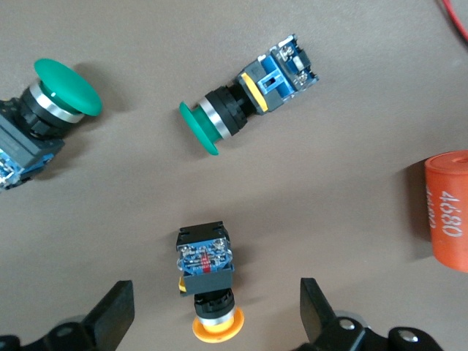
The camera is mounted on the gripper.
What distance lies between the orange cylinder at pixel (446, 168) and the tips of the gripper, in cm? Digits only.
17.4
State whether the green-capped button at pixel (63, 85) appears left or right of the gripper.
left
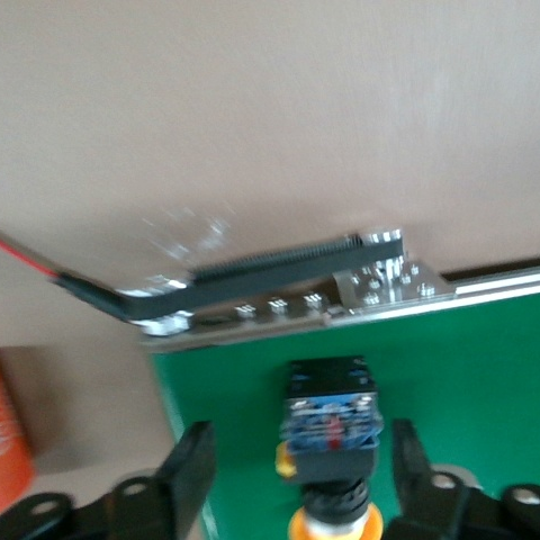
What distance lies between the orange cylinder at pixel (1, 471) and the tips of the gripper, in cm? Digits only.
18.2
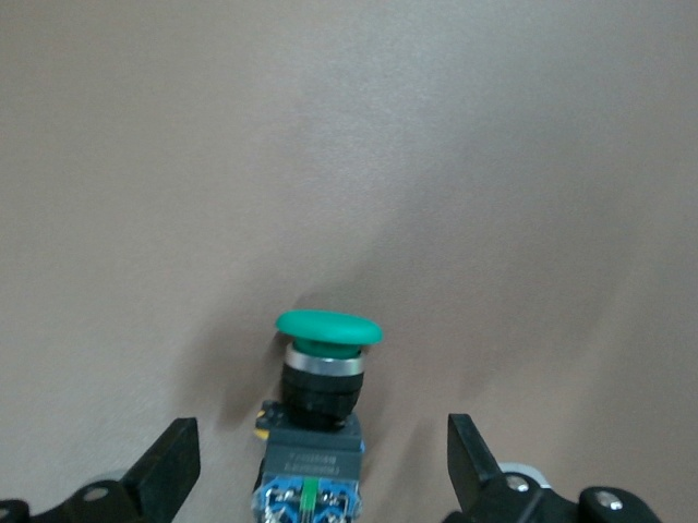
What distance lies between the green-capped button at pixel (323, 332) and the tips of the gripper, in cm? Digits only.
4.6
